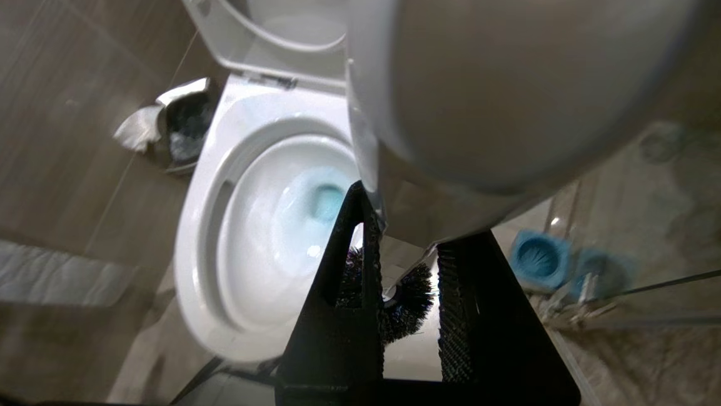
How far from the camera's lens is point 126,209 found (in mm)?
1013

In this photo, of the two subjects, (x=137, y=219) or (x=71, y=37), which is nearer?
(x=71, y=37)

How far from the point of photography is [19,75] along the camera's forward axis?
0.746 metres

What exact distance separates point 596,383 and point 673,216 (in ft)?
1.368

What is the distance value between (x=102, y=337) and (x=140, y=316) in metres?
0.113

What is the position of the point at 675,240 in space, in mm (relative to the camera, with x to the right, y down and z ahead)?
(702, 84, 882)

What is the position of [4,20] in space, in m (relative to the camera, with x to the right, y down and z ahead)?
(-0.612, -0.312, 0.708)

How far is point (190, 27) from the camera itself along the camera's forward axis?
1.029 meters

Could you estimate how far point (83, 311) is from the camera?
0.978 meters

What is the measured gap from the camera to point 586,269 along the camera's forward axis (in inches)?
35.68

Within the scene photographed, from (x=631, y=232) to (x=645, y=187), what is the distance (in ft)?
0.383

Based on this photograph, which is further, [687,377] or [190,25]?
[190,25]

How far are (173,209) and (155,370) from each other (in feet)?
1.479

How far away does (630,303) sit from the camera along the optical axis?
86.8cm

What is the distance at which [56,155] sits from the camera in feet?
2.749

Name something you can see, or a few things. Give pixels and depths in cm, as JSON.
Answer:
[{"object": "bowl", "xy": [197, 235], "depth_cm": 71.5}]

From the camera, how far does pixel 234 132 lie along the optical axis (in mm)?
758

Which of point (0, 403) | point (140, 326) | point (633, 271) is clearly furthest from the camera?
point (140, 326)
